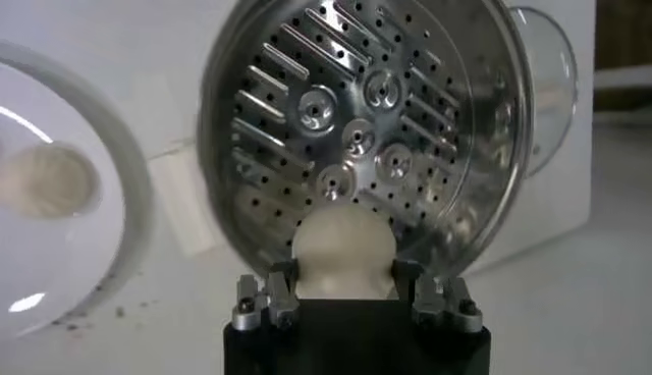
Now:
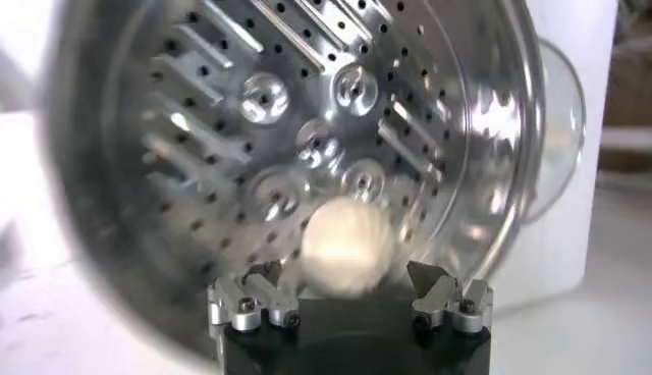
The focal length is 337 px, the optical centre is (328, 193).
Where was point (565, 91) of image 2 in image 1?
[555, 53]
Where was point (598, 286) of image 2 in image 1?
[603, 220]
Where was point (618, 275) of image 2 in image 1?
[621, 208]
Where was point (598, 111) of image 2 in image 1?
[588, 63]
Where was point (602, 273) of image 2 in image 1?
[606, 208]
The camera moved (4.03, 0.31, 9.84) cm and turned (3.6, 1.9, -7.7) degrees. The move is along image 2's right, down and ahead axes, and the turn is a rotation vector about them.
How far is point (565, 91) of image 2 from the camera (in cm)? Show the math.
Same point in image 1: (555, 53)
Lens distortion: small
With the camera's turn undone = (555, 53) rotated by (-3.6, -1.9, 7.7) degrees = (549, 109)
Shift in y = 109 − 91 = 18 px
Pixels from centre = 109 − 193 = -84 px
Depth = (focal length × move down − pixels from centre × move ahead) ÷ shift = (337 × 0.31 − (-84) × 9.84) ÷ 18 = (104.47 − (-826.56)) ÷ 18 = 931.03 ÷ 18 = 51.7 cm
